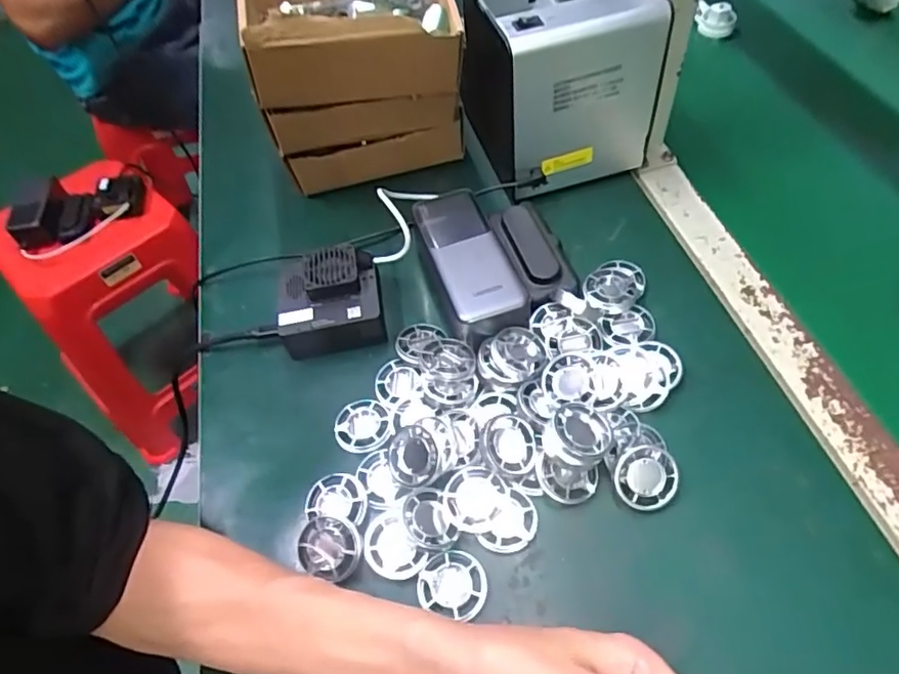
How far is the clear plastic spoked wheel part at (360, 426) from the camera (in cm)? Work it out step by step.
Opposite edges: (333, 428), (393, 429)
Real size ≈ 4.2 cm
Apparent size = √((393 − 333)² + (429 − 428)²) = 60 px
Focal length ≈ 580 px
Depth = focal length × real size ÷ apparent size = 580 × 4.2 ÷ 60 = 40.6 cm
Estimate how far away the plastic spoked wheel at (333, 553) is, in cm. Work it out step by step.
Opposite edges: (330, 516), (330, 582)
Real size ≈ 3.9 cm
Apparent size = 582 − 516 = 66 px
Depth = focal length × real size ÷ apparent size = 580 × 3.9 ÷ 66 = 34.3 cm
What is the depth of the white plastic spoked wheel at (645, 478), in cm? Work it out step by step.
Opposite edges: (645, 444), (645, 512)
Real size ≈ 4.2 cm
Apparent size = 512 − 444 = 68 px
Depth = focal length × real size ÷ apparent size = 580 × 4.2 ÷ 68 = 35.8 cm
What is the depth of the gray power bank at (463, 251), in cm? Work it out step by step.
Opposite edges: (434, 199), (497, 316)
Real size ≈ 10.4 cm
Apparent size = √((497 − 434)² + (316 − 199)²) = 133 px
Depth = focal length × real size ÷ apparent size = 580 × 10.4 ÷ 133 = 45.4 cm
